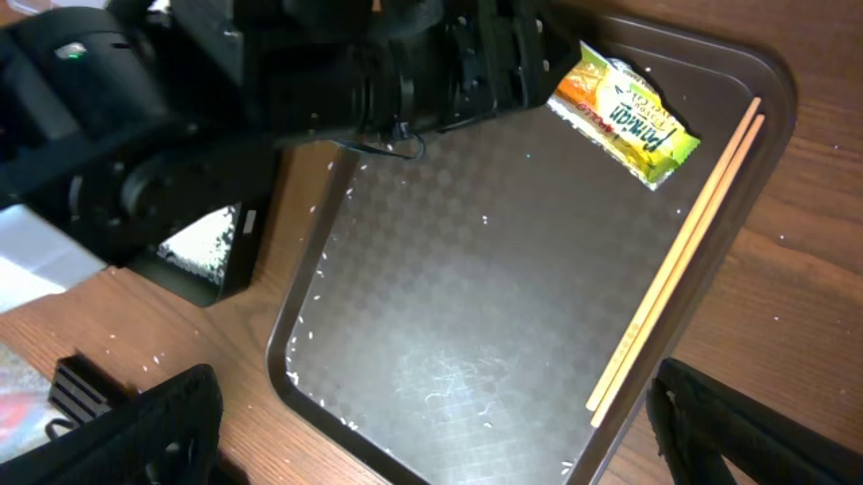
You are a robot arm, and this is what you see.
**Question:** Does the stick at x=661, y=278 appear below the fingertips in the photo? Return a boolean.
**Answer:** False.

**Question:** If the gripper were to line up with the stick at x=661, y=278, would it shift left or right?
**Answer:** It's right for the stick at x=661, y=278.

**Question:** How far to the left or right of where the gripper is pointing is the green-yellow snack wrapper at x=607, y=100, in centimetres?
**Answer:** About 12.7 centimetres to the right, I think.

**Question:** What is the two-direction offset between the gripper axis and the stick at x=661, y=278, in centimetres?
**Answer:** Move the gripper 16.3 centimetres to the right and 8.0 centimetres down.

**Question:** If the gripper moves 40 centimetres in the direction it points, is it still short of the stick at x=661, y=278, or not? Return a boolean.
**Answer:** False

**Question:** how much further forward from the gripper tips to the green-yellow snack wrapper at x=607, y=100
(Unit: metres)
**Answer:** Estimated 0.255 metres.

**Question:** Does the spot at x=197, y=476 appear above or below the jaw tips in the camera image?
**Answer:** The spot at x=197, y=476 appears below the jaw tips in the camera image.

